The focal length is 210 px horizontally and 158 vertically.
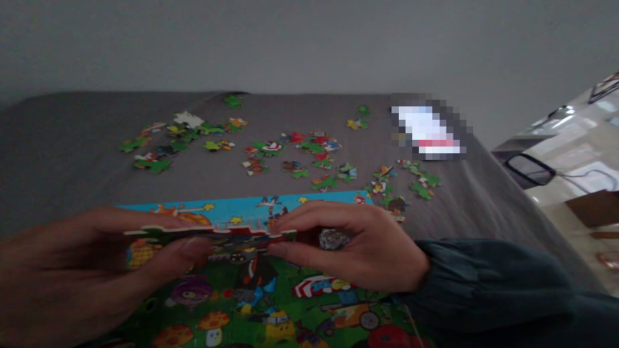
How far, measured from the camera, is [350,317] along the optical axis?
0.572 ft

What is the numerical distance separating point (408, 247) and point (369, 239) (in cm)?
3.0

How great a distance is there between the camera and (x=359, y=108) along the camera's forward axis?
1.346ft

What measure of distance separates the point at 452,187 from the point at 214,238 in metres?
0.334

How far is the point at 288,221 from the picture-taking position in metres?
0.148

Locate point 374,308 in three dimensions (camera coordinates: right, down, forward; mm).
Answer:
(63, 173, 183)

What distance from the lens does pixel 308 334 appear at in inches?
6.32

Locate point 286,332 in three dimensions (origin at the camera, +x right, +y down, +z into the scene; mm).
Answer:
(-20, 182, 161)

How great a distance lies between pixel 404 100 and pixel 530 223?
0.348 metres

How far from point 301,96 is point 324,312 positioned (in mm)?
423

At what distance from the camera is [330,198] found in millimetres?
273

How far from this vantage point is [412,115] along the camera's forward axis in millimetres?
429

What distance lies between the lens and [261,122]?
0.349 m

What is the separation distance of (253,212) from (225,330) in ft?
0.473

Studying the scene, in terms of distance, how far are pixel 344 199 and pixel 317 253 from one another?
0.480ft

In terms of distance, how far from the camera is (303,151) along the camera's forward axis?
1.054 feet

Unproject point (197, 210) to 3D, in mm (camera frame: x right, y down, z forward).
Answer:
(-125, 55, 236)

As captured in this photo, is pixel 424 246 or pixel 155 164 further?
pixel 155 164

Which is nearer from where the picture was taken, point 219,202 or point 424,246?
point 424,246

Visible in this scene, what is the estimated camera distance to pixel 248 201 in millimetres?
252
